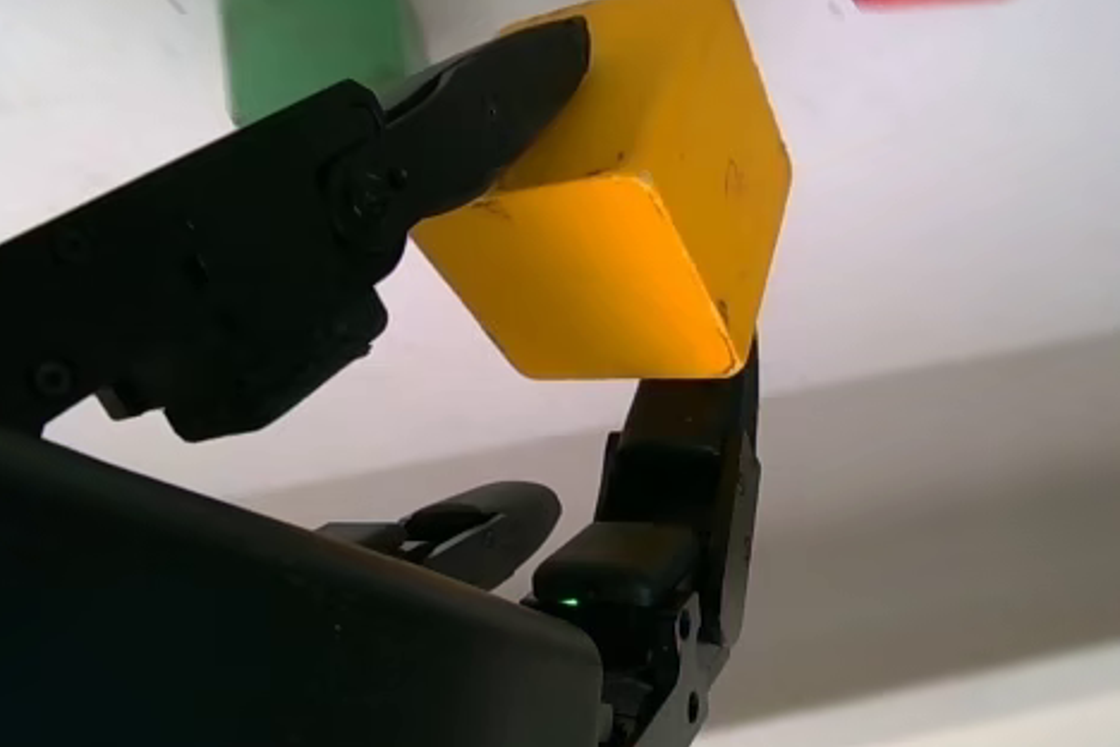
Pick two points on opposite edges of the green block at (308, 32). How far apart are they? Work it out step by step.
Real size ≈ 5.2 cm
Opposite edges: (226, 54), (409, 7)
Size in pixels = √((409 − 226)² + (54 − 7)²) = 189 px
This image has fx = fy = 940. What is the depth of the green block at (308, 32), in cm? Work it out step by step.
Depth = focal length × real size ÷ size in pixels = 940 × 5.2 ÷ 189 = 25.9 cm
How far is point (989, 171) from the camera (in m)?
0.427
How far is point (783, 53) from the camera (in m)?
0.324
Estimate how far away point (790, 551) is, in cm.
70.1
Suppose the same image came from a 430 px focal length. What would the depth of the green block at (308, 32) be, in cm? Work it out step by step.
Depth = focal length × real size ÷ size in pixels = 430 × 5.2 ÷ 189 = 11.8 cm
